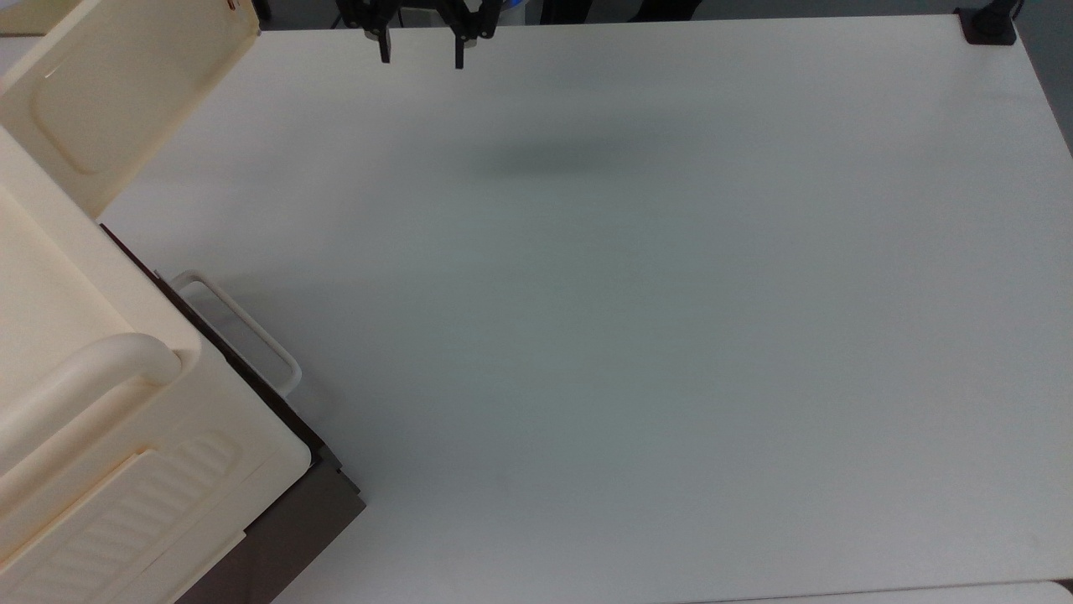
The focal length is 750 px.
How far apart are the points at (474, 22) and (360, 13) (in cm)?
9.6
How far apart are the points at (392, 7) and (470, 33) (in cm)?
6.9
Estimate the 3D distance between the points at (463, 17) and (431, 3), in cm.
4.9
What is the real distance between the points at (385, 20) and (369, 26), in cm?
1.7
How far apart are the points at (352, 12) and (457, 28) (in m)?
0.087
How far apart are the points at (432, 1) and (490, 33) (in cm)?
6.2
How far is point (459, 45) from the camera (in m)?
0.658
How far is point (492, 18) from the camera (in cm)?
62.6
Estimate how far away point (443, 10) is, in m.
0.612
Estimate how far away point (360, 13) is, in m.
0.632
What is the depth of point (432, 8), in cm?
61.9
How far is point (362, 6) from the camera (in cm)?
63.5
